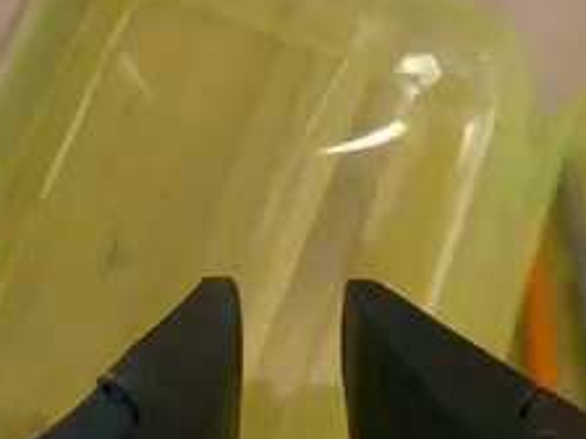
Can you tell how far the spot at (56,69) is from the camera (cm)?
That's 24.5cm.

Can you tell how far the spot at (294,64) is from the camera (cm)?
That's 26.3cm.

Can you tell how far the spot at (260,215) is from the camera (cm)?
That's 25.6cm.

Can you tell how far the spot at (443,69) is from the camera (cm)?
That's 27.7cm.

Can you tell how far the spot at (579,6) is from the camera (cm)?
That's 29.3cm.

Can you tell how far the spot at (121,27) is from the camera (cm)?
That's 25.1cm.

